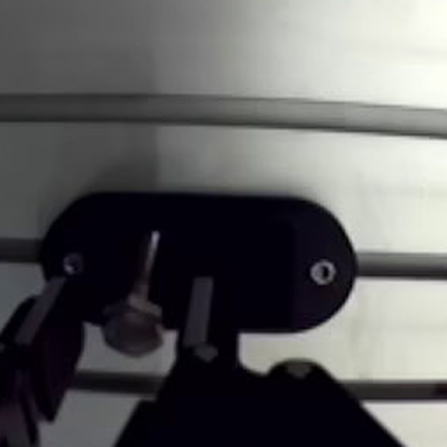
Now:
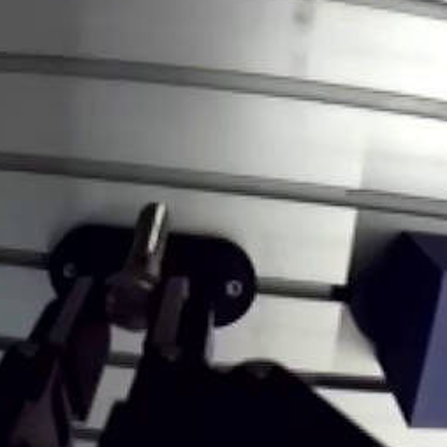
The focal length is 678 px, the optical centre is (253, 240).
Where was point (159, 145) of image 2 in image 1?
[195, 64]
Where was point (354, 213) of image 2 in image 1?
out of view
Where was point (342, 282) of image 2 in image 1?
out of view
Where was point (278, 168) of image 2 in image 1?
[377, 87]
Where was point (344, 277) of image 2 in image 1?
out of view
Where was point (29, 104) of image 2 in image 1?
out of view
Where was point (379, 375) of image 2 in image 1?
out of view
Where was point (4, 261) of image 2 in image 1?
out of view
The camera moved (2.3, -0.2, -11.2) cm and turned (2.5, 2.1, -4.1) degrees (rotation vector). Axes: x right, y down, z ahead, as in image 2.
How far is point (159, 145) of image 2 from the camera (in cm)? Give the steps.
Match in image 1: (195, 64)
Lens distortion: too large to triangulate
Estimated depth ≈ 32.4 cm
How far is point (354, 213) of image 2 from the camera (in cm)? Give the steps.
Match in image 1: out of view, so can't triangulate
Estimated depth ≈ 33.6 cm
